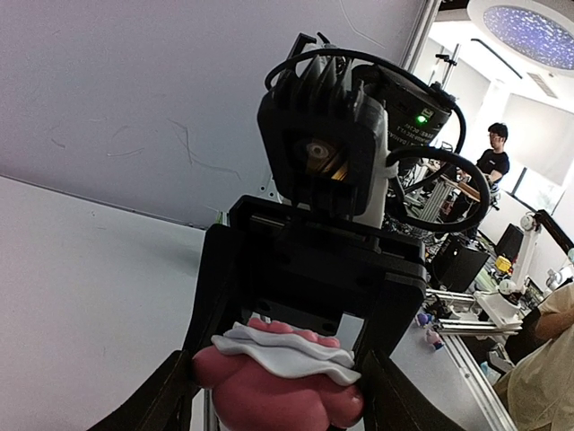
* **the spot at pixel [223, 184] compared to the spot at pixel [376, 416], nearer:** spot at pixel [376, 416]
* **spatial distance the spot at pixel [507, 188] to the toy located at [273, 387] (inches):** 229.5
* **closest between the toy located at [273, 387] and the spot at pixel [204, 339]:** toy located at [273, 387]
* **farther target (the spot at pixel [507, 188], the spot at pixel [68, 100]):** spot at pixel [507, 188]
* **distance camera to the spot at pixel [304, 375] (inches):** 3.0
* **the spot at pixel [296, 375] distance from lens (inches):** 2.9
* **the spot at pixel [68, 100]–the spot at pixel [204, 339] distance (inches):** 28.2
